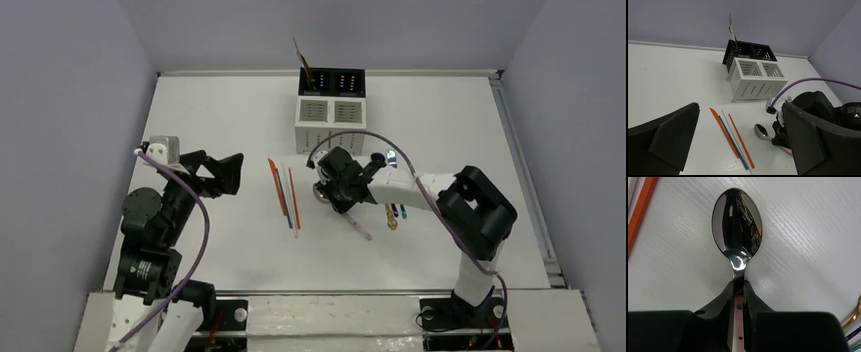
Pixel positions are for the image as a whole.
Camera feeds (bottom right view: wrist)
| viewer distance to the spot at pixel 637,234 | 13.1 centimetres |
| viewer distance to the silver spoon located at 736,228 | 11.8 centimetres |
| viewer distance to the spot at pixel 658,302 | 16.1 centimetres |
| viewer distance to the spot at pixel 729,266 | 14.3 centimetres |
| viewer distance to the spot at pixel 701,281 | 15.0 centimetres |
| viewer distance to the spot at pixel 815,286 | 15.1 centimetres |
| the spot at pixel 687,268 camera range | 14.4 centimetres |
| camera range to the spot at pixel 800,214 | 12.4 centimetres |
